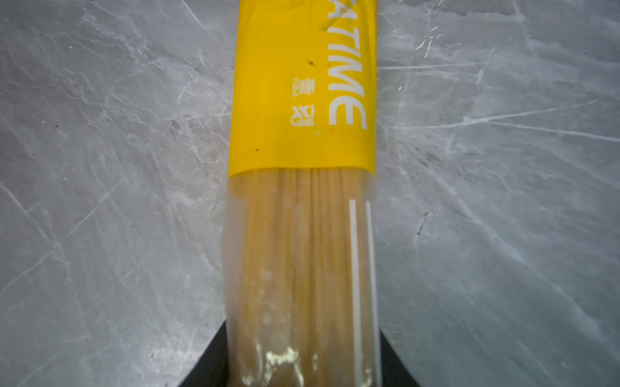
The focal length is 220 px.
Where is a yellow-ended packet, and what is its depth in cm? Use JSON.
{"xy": [304, 101], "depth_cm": 9.3}
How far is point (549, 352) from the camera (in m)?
0.099
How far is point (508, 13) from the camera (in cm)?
14.2
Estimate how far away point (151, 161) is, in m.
0.126
